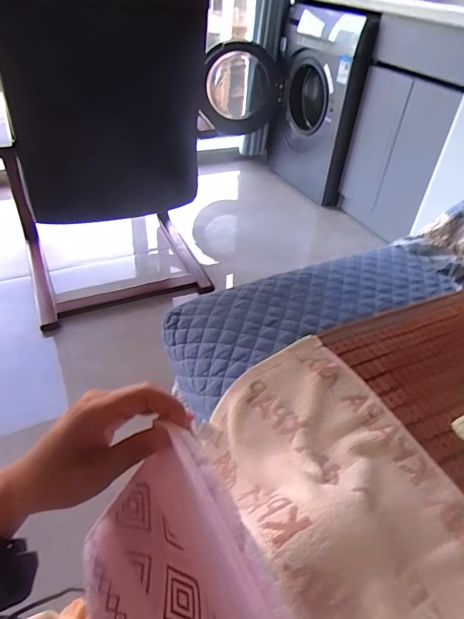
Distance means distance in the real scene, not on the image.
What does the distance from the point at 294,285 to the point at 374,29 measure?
1210mm

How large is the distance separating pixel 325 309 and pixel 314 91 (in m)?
1.46

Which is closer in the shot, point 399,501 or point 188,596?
point 188,596

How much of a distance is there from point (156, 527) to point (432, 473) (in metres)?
0.41

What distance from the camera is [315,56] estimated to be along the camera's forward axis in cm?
175.4

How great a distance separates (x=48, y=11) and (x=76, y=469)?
2.857 feet

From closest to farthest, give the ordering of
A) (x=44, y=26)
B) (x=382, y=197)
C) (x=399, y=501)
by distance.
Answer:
1. (x=399, y=501)
2. (x=44, y=26)
3. (x=382, y=197)

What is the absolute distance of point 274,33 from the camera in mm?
1747

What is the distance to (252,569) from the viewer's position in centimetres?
23.7

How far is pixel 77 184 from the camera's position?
1285mm

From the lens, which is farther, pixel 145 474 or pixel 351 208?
pixel 351 208

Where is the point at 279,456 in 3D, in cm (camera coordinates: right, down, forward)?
(6.5, 20.2, 57.6)

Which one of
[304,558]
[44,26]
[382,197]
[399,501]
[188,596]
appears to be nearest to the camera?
[188,596]

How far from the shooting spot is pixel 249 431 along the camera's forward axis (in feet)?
2.02

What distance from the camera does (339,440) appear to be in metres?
0.59

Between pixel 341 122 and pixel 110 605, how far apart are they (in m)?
1.83

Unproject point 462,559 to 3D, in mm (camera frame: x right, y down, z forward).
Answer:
(267, 289, 482)

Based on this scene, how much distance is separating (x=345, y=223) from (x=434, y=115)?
0.56 metres

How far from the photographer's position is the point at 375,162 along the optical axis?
172.1cm

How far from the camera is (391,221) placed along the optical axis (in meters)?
1.78

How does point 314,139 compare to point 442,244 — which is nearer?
point 442,244

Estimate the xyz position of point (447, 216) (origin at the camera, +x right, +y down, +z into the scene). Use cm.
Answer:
(54.3, -23.5, 101.6)

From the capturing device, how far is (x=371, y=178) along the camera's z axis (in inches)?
69.28
